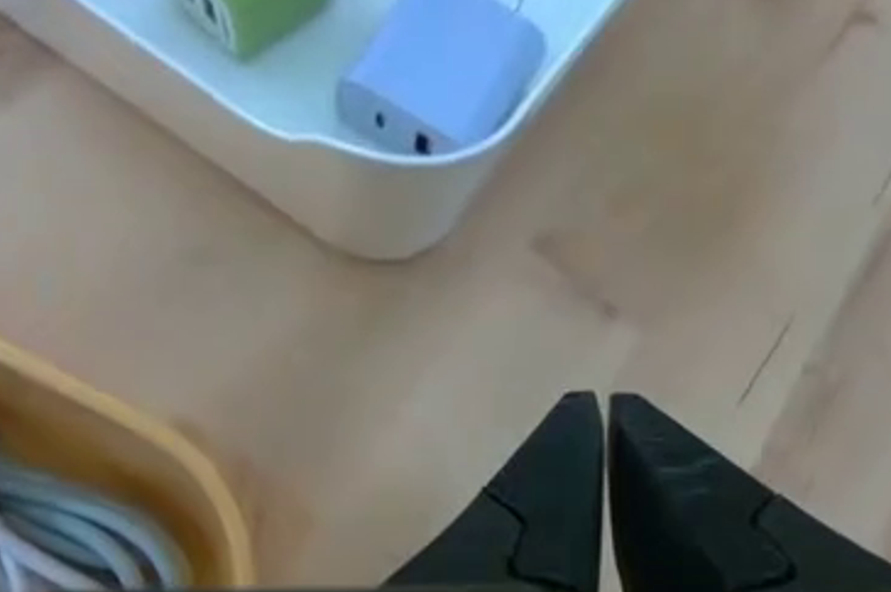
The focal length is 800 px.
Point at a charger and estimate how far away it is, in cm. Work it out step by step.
Location: (432, 89)
Opposite edges: (380, 31), (506, 121)
Span in pixels = √((506 − 380)² + (121 − 31)²) = 155 px
Actual span ≈ 4.2 cm
Distance = focal length × actual span ÷ span in pixels = 800 × 4.2 ÷ 155 = 21.7 cm
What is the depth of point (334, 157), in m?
0.166
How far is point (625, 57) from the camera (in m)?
0.256
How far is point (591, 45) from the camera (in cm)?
25.4
